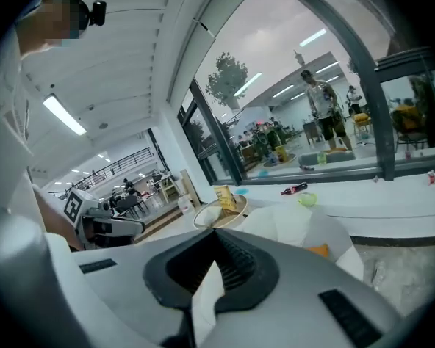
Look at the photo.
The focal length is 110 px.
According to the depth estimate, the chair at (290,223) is 0.6 m from the camera.
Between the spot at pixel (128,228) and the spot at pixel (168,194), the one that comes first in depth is the spot at pixel (128,228).
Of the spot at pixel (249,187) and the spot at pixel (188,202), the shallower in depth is the spot at pixel (249,187).
